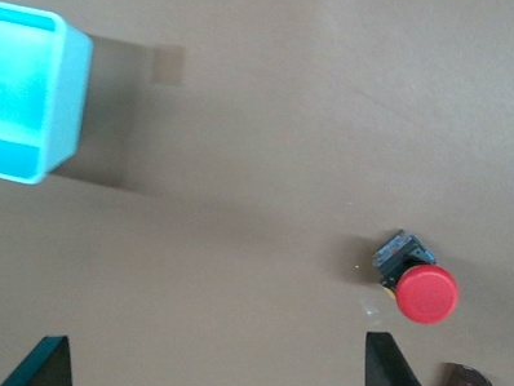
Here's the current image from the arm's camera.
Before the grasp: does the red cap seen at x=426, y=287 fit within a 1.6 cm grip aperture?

no

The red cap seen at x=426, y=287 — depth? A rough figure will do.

That's 31 cm.

